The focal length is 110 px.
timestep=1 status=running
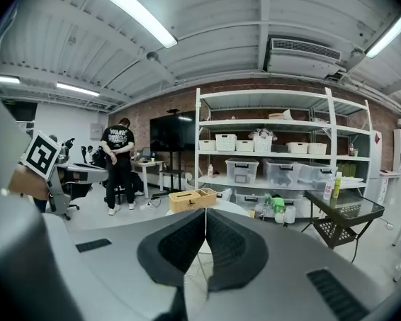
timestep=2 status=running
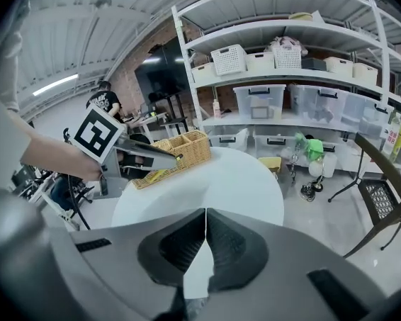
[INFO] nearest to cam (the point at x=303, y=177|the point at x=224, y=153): point at x=224, y=153
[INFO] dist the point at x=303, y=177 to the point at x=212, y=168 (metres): 1.21
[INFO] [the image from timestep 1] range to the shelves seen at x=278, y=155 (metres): 1.13
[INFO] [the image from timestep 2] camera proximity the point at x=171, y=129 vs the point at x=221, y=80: point at x=221, y=80
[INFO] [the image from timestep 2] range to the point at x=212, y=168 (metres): 0.35
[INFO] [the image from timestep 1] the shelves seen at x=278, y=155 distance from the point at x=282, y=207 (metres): 0.63
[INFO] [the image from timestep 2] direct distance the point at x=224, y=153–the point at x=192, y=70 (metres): 1.00
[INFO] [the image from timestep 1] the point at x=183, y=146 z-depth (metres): 1.89
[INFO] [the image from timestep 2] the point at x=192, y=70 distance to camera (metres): 0.88
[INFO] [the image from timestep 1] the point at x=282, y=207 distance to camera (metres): 1.01
